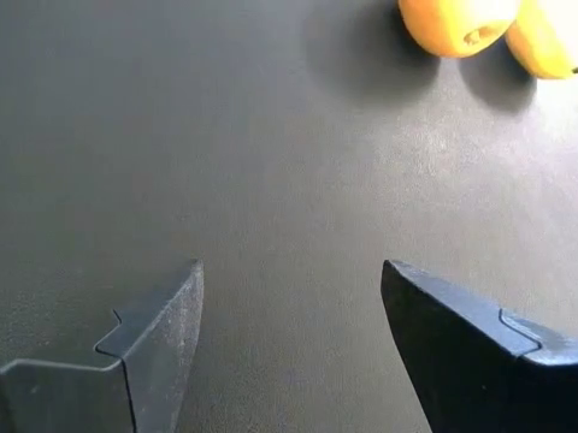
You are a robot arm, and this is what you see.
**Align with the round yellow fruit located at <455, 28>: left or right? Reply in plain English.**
Horizontally, the round yellow fruit located at <455, 28> is offset from the gripper to the right.

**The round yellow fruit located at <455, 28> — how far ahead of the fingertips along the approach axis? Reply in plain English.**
The fingertips would draw level with the round yellow fruit located at <455, 28> after a forward move of 12 centimeters.

